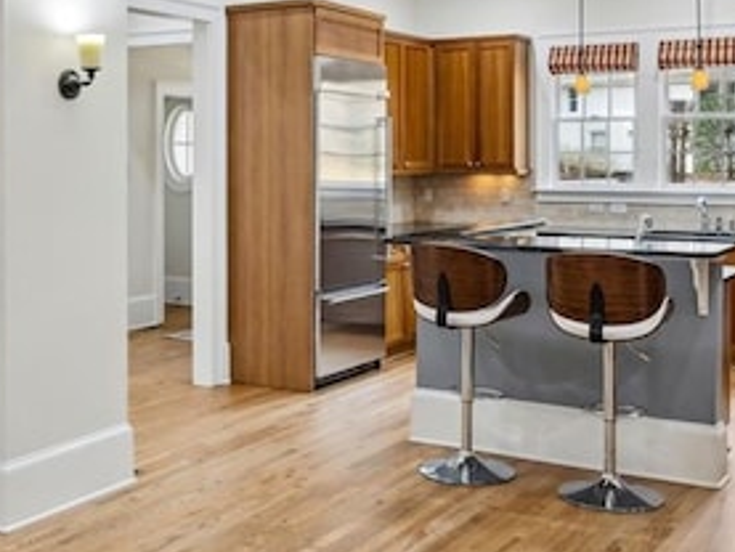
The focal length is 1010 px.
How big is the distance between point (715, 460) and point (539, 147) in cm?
412

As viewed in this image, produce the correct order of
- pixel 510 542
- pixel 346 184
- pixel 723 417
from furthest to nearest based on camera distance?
pixel 346 184 > pixel 723 417 > pixel 510 542

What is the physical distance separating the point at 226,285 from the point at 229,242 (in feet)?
0.94

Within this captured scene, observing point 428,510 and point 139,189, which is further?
point 139,189

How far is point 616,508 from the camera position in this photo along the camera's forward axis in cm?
434

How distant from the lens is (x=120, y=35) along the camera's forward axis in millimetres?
4521

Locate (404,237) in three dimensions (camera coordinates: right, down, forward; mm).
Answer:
(292, -310, 7899)

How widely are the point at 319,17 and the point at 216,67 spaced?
794mm

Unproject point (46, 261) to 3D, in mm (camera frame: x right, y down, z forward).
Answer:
(-1349, -66, 4238)

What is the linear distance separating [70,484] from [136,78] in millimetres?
5681

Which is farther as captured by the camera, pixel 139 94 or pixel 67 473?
pixel 139 94

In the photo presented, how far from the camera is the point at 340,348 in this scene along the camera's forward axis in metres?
6.73

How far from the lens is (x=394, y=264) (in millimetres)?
7554

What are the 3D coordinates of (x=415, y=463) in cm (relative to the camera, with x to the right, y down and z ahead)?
(23, 91, 501)

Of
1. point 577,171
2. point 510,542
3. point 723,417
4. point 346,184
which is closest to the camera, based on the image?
point 510,542

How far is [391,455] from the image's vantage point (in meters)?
5.14

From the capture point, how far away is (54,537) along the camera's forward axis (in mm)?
4051

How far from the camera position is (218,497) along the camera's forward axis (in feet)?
14.7

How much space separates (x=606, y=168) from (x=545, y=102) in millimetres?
746

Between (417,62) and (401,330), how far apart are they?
2.19 meters

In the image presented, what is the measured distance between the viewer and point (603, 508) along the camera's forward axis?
14.3 feet

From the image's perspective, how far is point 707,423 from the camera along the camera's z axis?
4677 millimetres

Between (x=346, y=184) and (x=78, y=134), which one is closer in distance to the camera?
(x=78, y=134)
